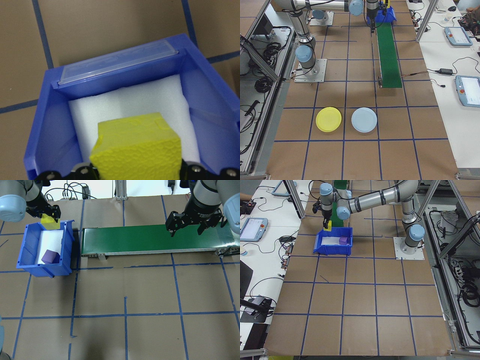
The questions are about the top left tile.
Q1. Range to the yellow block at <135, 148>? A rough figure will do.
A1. Approx. 12 centimetres.

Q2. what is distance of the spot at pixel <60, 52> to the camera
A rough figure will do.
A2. Approx. 32 centimetres.

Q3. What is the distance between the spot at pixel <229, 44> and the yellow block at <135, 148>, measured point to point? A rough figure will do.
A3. Approx. 29 centimetres.

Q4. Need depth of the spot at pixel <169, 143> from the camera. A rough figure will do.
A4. Approx. 12 centimetres.

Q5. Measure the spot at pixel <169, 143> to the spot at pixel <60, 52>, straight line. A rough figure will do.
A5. Approx. 27 centimetres.

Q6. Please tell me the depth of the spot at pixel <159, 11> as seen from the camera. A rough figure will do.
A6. Approx. 31 centimetres.

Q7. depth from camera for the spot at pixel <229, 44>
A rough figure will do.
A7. Approx. 31 centimetres.

